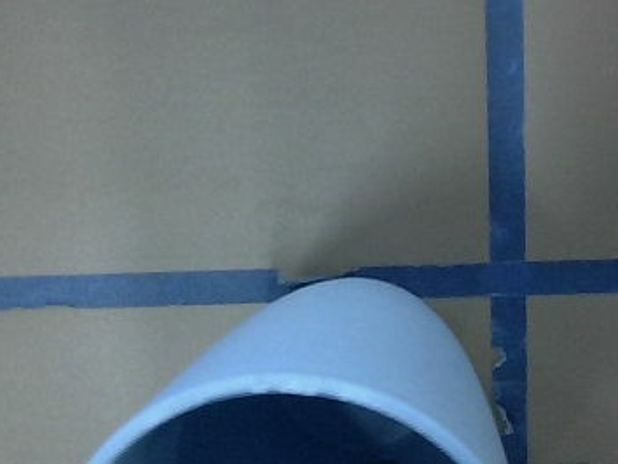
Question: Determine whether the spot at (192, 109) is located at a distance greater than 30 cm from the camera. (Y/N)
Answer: N.

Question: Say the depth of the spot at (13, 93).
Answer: 23.2 cm.

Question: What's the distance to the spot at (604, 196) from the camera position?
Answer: 21.2 cm.

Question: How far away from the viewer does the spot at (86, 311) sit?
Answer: 24.3 cm.

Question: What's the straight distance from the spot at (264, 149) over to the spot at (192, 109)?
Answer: 2.2 cm.

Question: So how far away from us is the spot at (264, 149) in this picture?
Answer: 22.4 cm.

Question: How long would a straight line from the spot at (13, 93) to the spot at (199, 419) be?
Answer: 10.5 cm.

